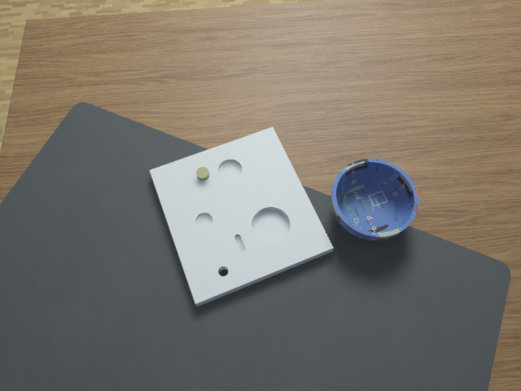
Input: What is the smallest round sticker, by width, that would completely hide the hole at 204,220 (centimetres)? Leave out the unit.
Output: 2
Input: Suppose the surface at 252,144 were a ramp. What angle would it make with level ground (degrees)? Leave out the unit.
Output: 0
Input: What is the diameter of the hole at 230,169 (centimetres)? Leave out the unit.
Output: 3
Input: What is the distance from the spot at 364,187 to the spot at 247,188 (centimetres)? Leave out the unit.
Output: 13
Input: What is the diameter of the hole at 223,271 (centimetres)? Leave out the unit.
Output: 1
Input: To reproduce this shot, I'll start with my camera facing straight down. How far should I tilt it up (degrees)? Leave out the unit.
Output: 25
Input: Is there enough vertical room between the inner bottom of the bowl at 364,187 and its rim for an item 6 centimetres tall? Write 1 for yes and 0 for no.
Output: 0
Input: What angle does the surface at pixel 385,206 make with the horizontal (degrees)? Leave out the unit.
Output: 0
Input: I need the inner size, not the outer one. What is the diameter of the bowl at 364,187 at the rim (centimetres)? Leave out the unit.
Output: 8
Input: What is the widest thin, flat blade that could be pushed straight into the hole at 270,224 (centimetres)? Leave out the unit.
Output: 4
